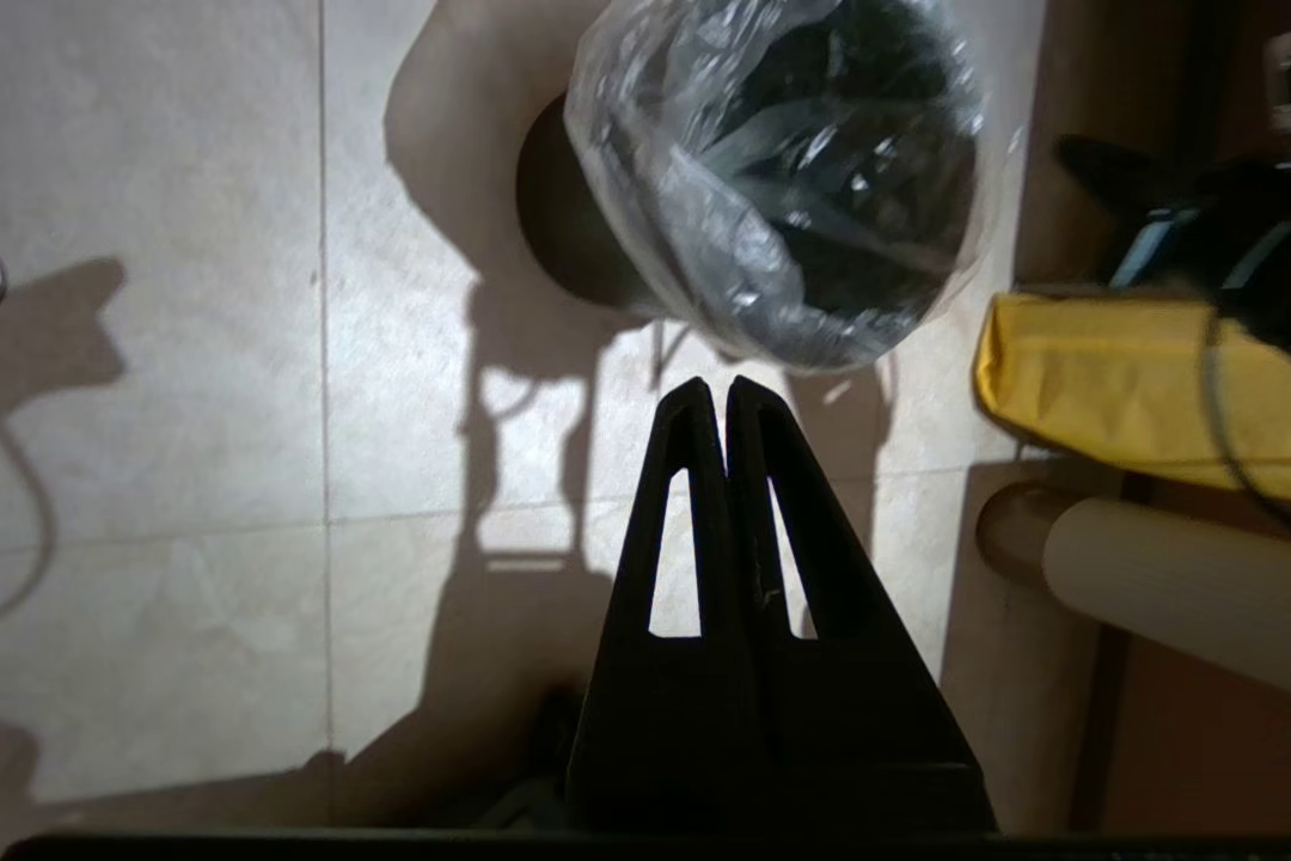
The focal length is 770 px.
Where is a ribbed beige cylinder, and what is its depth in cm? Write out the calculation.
Pixel: (1284, 611)
Endpoints: (1221, 665), (1264, 536)
Span in pixels = √((1264 - 1221)² + (665 - 536)²) = 136 px
Real span ≈ 14.6 cm
Distance = focal length × real span / span in pixels = 770 × 14.6 / 136 = 82.7 cm
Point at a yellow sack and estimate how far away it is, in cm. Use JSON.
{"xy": [1087, 372], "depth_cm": 86.5}
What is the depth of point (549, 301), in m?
0.69
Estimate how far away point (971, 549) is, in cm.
104.7
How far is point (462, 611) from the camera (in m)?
0.70
